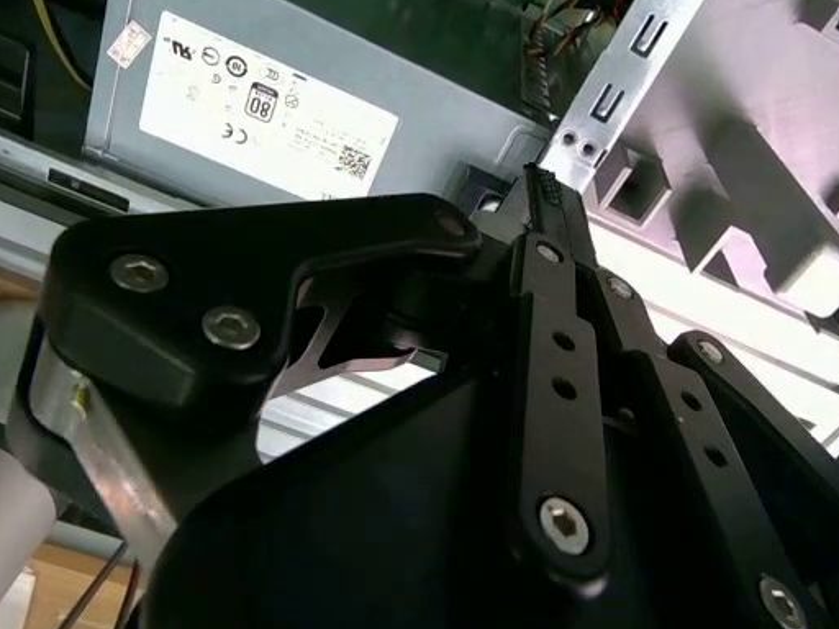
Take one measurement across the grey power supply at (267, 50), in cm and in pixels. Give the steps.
Physical size ≈ 16.1 cm
Opposite edges: (99, 59), (520, 39)
Apparent size = √((520 − 99)² + (59 − 39)²) = 421 px
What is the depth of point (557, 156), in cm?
20.0
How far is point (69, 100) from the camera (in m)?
0.254
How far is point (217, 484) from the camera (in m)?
0.071
